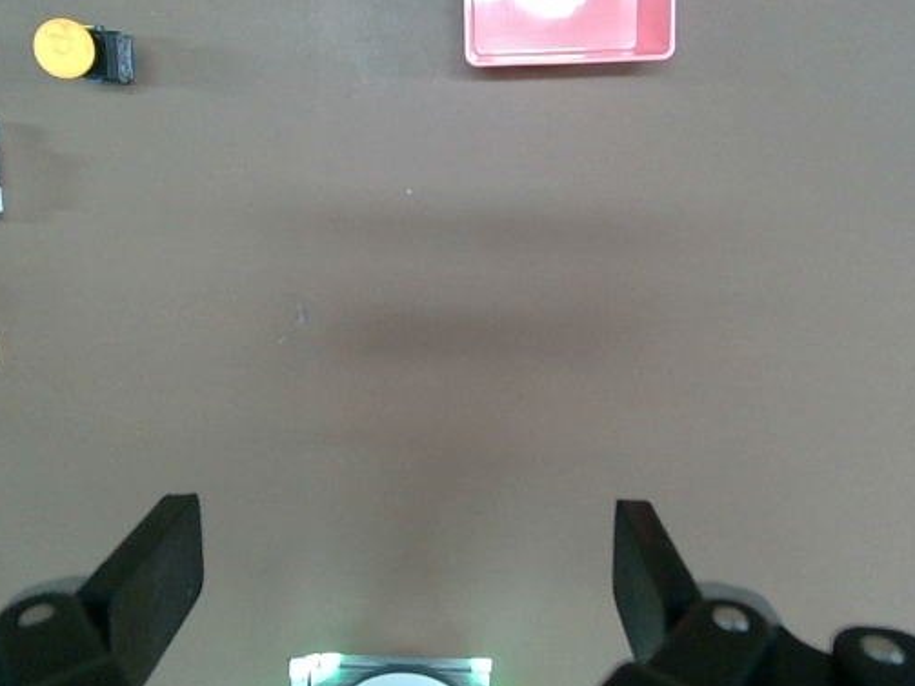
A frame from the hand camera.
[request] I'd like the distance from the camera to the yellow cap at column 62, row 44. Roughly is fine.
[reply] 18in
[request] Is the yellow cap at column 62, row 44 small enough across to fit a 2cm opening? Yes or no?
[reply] no
